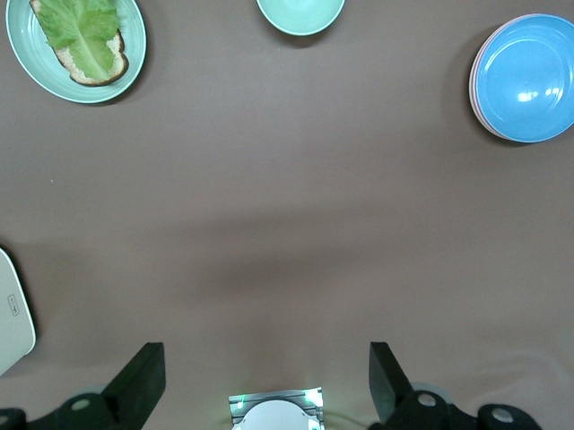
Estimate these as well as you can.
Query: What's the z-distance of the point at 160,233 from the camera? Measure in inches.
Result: The camera is 24.6 inches from the point at 160,233.
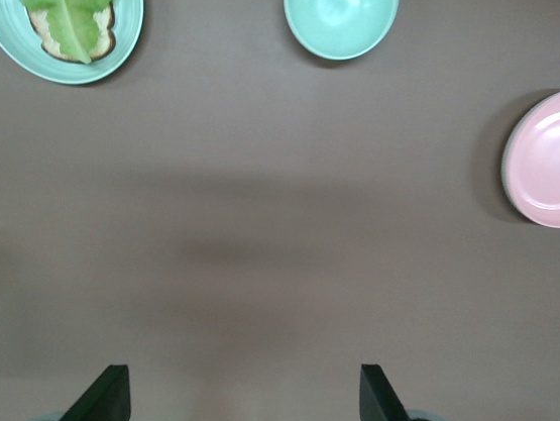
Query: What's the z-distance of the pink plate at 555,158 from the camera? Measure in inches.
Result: The camera is 22.9 inches from the pink plate at 555,158.
